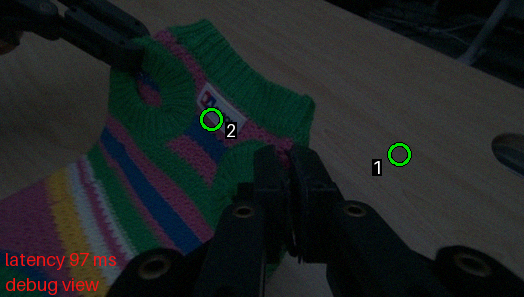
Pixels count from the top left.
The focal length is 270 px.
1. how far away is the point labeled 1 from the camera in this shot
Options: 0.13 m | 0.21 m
0.21 m
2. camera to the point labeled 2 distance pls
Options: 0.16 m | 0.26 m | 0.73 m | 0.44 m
0.16 m
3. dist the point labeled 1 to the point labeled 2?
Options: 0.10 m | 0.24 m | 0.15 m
0.15 m
